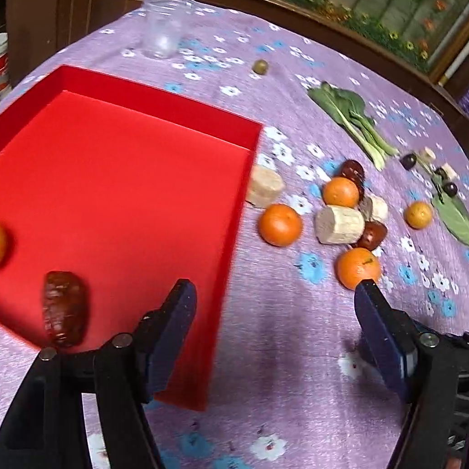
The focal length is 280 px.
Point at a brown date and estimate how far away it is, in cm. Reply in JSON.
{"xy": [64, 291], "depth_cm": 11.3}
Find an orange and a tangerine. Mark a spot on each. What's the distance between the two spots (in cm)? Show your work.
Orange: pixel (280, 224), depth: about 20.5 cm
Tangerine: pixel (356, 265), depth: about 20.8 cm
Gap across the image: about 6.7 cm
Depth gap = 20.8 - 20.5 = 0.3 cm
Distance = sqrt(gap across the image^2 + depth gap^2) = sqrt(6.7^2 + 0.3^2) = 6.7 cm
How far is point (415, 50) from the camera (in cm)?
119.2
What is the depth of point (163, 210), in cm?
19.7
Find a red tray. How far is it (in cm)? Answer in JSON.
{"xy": [114, 181], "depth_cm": 19.2}
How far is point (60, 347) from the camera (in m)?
0.105
